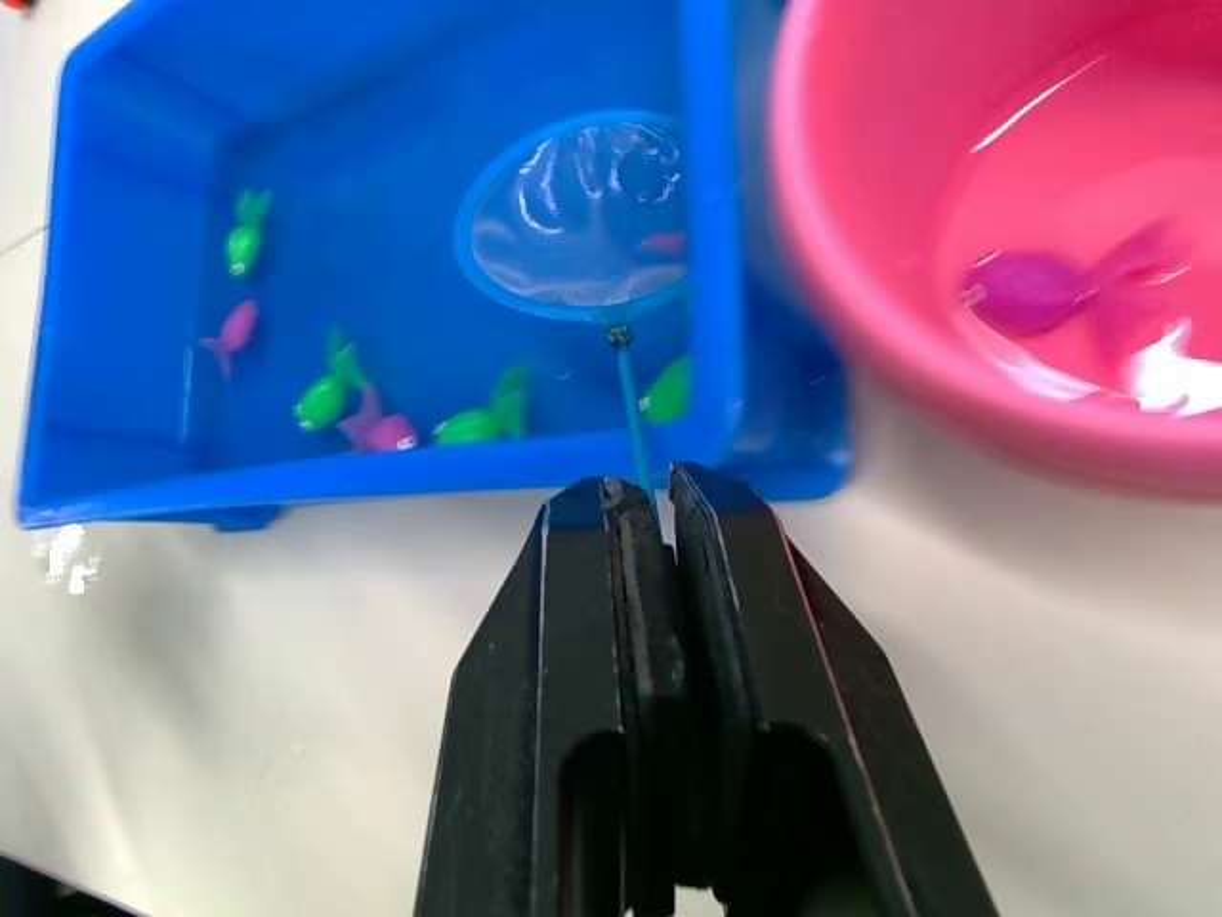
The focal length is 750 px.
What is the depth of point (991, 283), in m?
0.162
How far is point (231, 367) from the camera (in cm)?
31.4
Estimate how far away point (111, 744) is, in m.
0.345
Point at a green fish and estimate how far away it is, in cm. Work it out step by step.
Pixel: (243, 247)
Edge pixels: (237, 276), (254, 194)
Size in pixels = √((254 - 237)² + (276 - 194)²) = 84 px
Real size ≈ 3.6 cm
Depth = focal length · real size / size in pixels = 750 · 3.6 / 84 = 32.1 cm
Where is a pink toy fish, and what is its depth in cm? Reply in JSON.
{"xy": [239, 325], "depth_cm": 30.7}
